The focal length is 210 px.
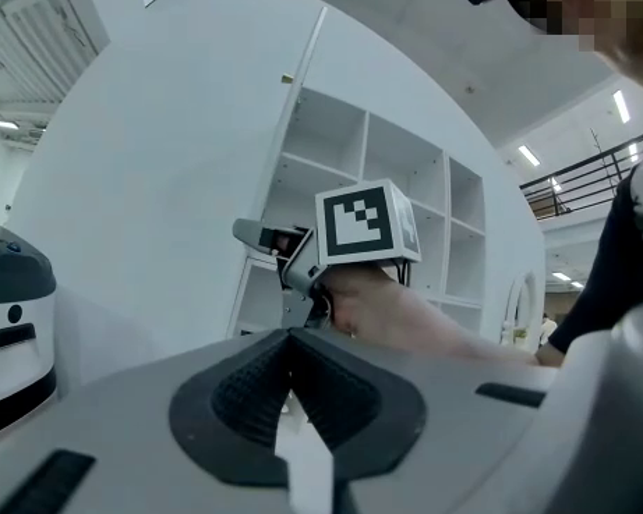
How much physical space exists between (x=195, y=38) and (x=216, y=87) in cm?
49.0

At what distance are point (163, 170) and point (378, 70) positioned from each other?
1.43 m

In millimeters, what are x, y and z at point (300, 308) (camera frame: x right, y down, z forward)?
(-19, 49, 201)

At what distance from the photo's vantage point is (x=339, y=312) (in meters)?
0.20

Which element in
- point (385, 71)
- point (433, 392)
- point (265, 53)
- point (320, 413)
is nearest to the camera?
point (433, 392)

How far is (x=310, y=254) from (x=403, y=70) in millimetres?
1773

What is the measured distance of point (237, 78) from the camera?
2.436ft

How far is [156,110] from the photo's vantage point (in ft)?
2.02

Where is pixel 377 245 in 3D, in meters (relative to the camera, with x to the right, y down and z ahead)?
(0.041, -0.008, 0.157)

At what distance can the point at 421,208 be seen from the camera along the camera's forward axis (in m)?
0.76

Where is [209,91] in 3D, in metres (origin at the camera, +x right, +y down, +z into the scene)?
(-0.501, -0.766, 0.697)

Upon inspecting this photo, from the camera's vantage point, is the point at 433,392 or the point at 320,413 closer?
the point at 433,392

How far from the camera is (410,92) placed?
1.13 metres

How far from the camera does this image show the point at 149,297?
62.7 cm

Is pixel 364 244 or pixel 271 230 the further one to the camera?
pixel 271 230

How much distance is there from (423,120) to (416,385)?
1524 mm

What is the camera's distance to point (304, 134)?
83.5cm

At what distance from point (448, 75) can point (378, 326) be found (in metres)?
4.87

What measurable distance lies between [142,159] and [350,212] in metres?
0.93

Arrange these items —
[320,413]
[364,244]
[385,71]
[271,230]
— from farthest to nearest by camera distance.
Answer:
[385,71]
[271,230]
[364,244]
[320,413]

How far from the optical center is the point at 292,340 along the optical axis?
10.9 centimetres

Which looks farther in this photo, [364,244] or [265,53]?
[265,53]

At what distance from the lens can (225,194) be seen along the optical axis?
72.4 cm
